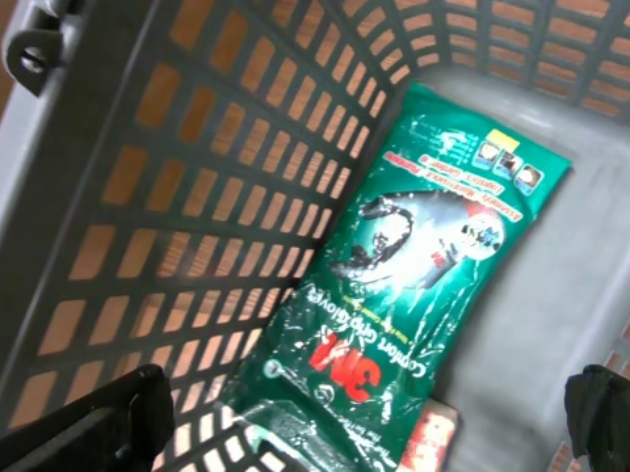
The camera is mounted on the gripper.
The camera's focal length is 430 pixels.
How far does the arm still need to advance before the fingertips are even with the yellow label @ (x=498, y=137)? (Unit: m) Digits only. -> 0.246
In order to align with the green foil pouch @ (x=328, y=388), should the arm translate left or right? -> left
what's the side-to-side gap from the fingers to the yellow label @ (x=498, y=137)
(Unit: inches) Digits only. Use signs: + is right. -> 3.6
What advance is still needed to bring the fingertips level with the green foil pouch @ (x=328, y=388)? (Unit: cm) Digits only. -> 16.4
